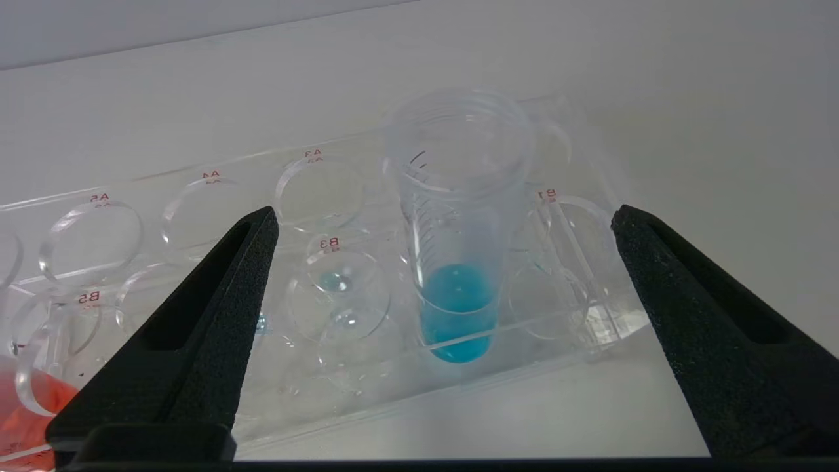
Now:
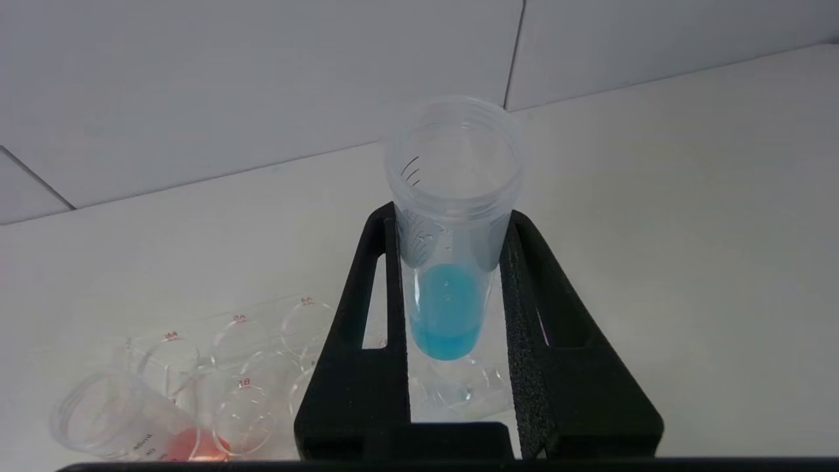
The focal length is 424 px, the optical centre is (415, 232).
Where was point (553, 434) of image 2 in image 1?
on the gripper
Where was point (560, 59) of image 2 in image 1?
out of view
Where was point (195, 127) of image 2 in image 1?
out of view
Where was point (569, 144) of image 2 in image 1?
[619, 21]
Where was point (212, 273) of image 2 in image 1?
[120, 165]
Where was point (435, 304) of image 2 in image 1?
moved
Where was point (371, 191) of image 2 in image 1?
[349, 69]
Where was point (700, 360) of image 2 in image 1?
[805, 307]
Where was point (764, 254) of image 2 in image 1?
out of view
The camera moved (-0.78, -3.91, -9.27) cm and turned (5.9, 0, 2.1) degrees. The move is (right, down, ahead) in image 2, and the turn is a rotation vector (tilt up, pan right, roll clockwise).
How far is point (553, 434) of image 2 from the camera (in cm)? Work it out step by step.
Match in image 1: it moves with the camera, so can't triangulate
Depth by eye: about 6.5 cm
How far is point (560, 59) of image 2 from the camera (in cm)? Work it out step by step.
Match in image 1: out of view, so can't triangulate
Depth by eye: about 38.9 cm
